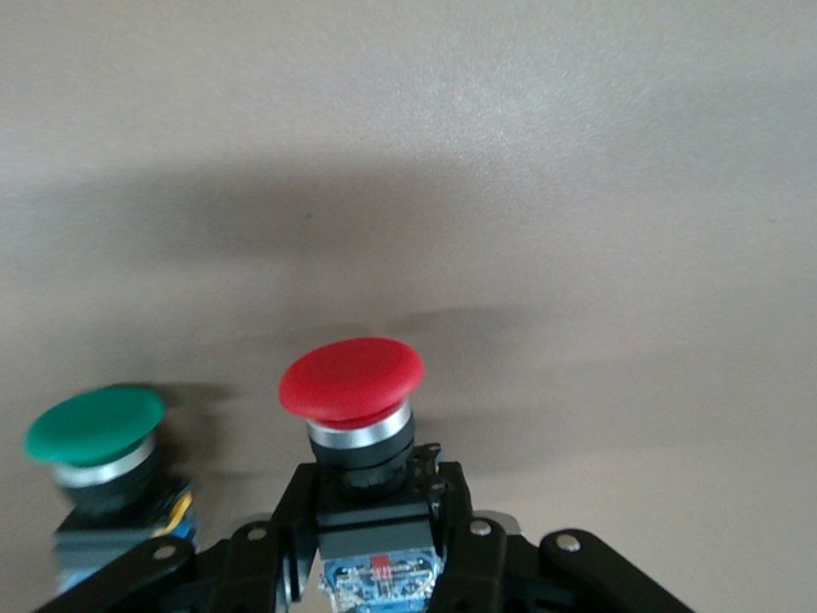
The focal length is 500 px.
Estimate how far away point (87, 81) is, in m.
0.150
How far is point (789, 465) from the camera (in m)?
0.198
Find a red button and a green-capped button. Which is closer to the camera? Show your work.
Red button: at (350, 383), depth ≈ 13.0 cm
Green-capped button: at (97, 427), depth ≈ 16.0 cm
Comparison: 13.0 < 16.0
Closer: red button
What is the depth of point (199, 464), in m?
0.191
